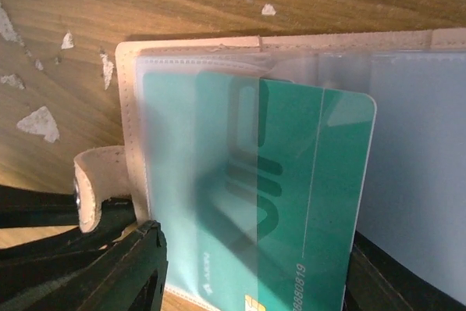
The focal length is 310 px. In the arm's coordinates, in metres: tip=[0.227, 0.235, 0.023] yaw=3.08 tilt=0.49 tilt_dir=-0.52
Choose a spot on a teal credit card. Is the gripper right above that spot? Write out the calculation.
Teal credit card: at (255, 162)
Going straight down, the gripper lands at: (243, 236)
Offset right in the image ≈ 0.005 m
Offset up in the image ≈ 0.027 m
Image right, in the arm's axes = (cos(yaw), sin(yaw)) = (cos(3.08), sin(3.08)) = (-0.998, 0.062)
Image up, in the arm's axes = (-sin(yaw), cos(yaw)) = (-0.062, -0.998)
Move = offset right * image right + offset up * image up = 0.005 * (-0.998, 0.062) + 0.027 * (-0.062, -0.998) = (-0.007, -0.027) m
Goal = tip + move = (0.227, 0.235) + (-0.007, -0.027) = (0.220, 0.208) m
Length of the move = sqrt((-0.007)^2 + (-0.027)^2) = 0.028 m
Lined up (within 0.02 m)? 0.028 >= 0.02, so no
